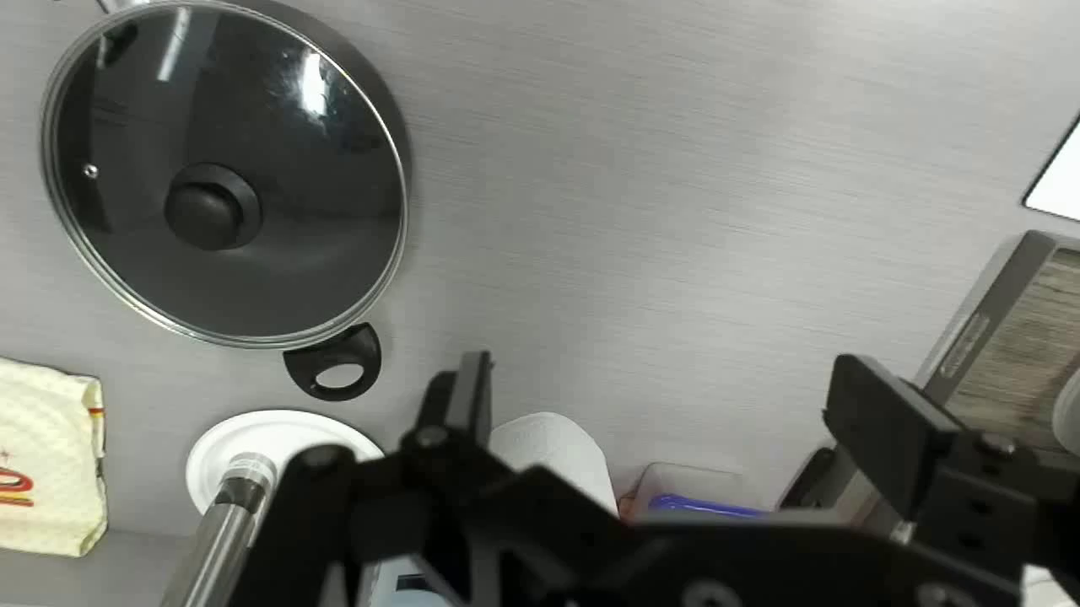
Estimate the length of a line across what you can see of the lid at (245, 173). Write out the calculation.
True span ~ 24.4 cm
Opposite edges: (40, 166), (405, 180)
Span in pixels = sqrt((405 - 40)**2 + (180 - 166)**2) = 365 px
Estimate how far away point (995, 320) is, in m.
0.61
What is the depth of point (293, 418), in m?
0.66
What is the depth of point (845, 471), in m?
0.70
